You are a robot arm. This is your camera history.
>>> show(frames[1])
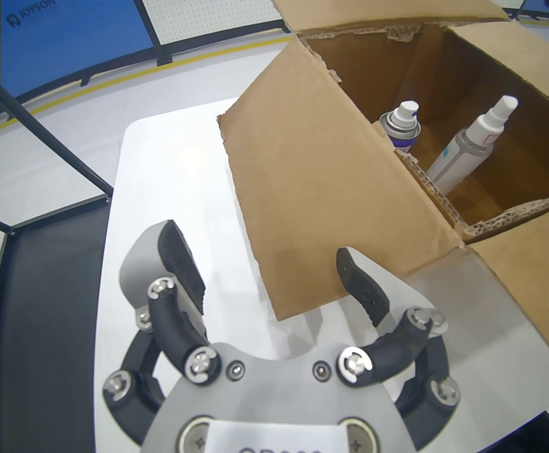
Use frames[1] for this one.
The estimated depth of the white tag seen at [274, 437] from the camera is 4.6 cm.
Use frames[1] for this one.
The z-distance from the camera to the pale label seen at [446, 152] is 21.9 cm.
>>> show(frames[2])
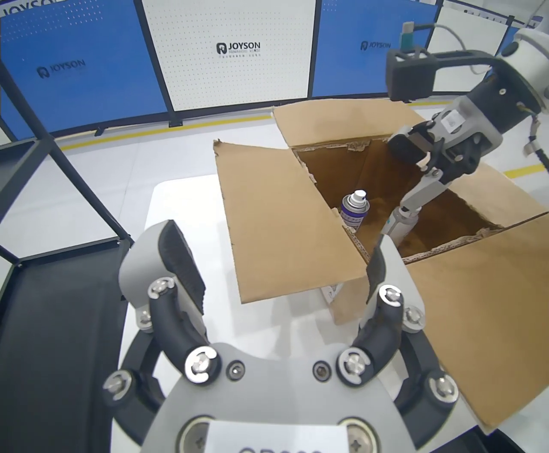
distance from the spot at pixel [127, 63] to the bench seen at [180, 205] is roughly 208.5 cm
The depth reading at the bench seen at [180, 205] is 46.1 cm.
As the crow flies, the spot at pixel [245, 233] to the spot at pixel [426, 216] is 35.6 cm.
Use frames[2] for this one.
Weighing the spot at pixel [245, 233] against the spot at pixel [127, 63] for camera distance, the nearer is the spot at pixel [245, 233].
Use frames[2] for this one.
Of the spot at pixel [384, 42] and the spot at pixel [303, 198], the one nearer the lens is the spot at pixel [303, 198].
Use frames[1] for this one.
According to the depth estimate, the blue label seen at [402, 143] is 20.4 cm from the camera.
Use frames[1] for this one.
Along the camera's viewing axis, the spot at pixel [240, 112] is 23.0 cm out.
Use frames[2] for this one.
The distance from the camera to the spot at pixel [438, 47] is 223.5 cm.
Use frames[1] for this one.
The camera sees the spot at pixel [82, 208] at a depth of 55.8 cm.
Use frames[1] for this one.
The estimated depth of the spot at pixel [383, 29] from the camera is 20.4 cm.
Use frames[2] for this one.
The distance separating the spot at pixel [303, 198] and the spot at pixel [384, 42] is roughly 293.0 cm.
